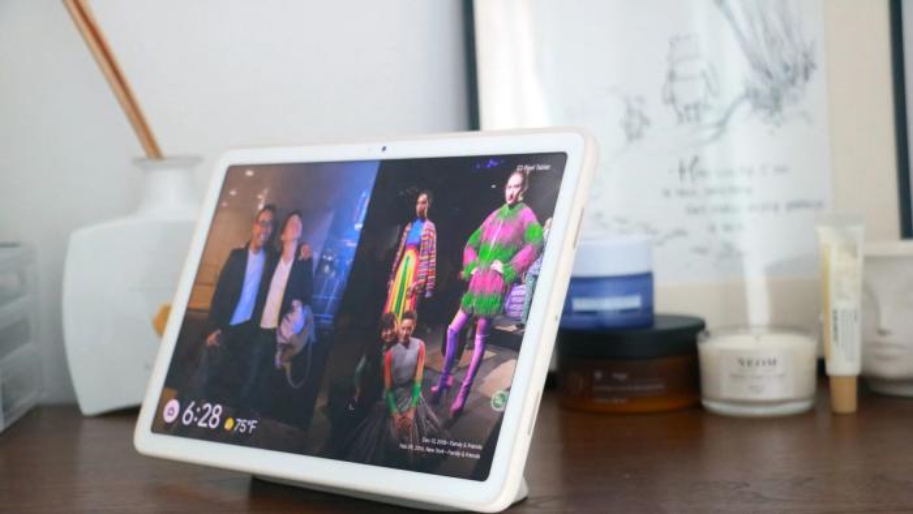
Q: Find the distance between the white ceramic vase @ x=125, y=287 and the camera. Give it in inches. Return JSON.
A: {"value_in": 46.9}
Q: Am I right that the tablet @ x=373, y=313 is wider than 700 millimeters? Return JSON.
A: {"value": false}
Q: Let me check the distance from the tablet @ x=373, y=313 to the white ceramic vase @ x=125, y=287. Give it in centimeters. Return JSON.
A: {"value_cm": 30.4}
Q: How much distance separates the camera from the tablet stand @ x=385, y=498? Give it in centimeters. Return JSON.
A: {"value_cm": 91.9}
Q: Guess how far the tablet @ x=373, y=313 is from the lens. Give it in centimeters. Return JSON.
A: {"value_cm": 94.8}
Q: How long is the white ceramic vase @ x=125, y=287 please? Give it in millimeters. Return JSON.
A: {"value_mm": 185}
